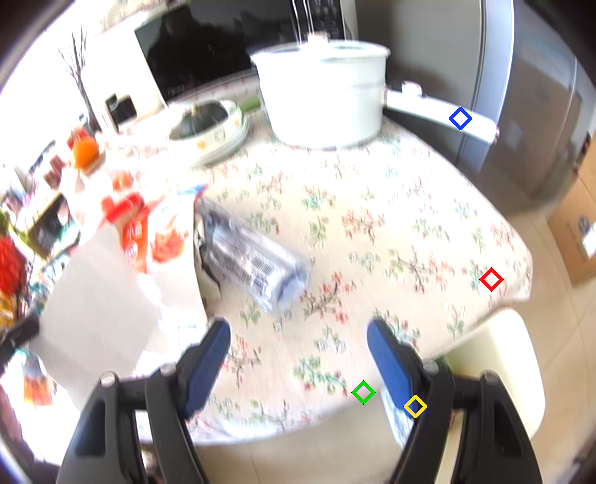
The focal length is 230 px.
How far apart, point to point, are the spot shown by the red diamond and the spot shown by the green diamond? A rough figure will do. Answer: 20 cm
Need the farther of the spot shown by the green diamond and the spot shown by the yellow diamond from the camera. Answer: the spot shown by the green diamond
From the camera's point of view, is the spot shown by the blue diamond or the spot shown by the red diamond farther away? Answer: the spot shown by the blue diamond
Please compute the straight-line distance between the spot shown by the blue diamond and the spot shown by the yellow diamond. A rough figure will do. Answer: 40 cm
